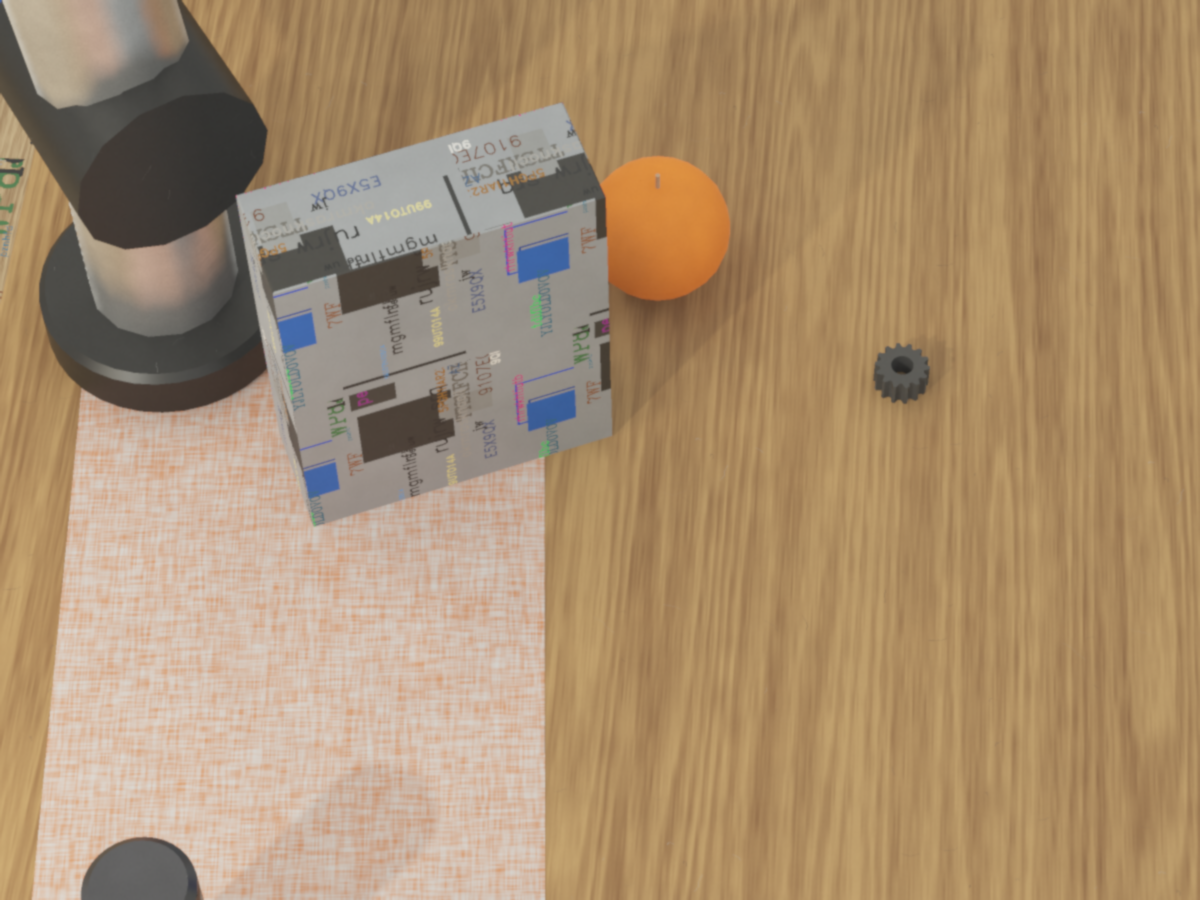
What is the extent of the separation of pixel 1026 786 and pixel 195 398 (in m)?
0.494

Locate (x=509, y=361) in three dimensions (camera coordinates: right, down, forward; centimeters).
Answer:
(-4.7, -4.5, 163.0)

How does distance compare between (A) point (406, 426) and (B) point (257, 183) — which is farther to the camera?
(B) point (257, 183)

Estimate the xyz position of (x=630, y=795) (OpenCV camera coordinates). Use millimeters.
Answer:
(15, 174, 1601)

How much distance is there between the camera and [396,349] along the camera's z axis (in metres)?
1.588

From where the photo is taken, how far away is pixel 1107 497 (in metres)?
1.695

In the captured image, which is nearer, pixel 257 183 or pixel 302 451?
pixel 302 451

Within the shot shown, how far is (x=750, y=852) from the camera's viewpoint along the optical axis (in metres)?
1.582

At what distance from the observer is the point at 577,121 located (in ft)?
6.052

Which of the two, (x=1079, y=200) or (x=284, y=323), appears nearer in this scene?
(x=284, y=323)

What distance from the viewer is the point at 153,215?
1605 millimetres

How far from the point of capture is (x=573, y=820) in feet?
5.229

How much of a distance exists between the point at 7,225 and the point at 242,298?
3.506 ft

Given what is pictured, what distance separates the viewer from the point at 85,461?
1.718 metres

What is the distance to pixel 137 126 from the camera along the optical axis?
1.548 metres

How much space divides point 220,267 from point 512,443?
18.4 centimetres

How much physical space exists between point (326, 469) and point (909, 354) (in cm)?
32.7
